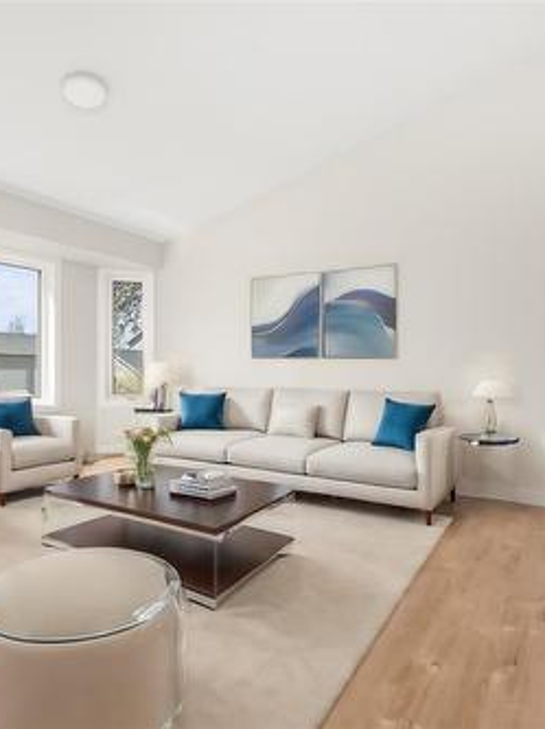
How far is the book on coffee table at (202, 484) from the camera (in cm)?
274.2
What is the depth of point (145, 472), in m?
2.857
